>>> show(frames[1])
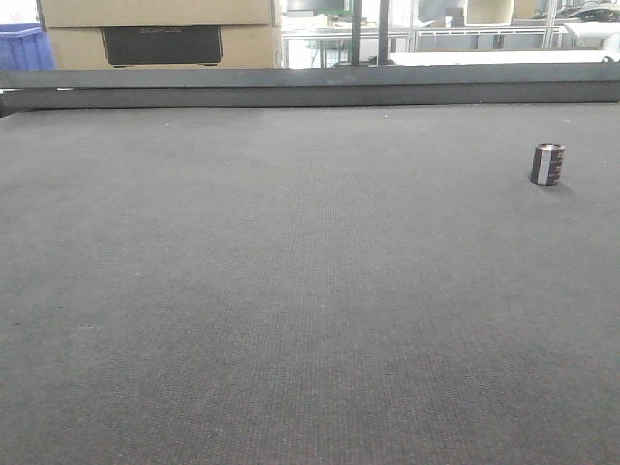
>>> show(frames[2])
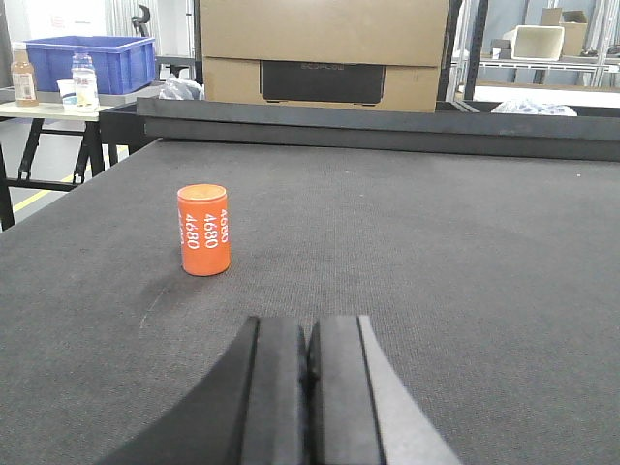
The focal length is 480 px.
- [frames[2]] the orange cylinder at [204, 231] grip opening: 1.8 inches.
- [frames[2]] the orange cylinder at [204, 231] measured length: 3.5 inches.
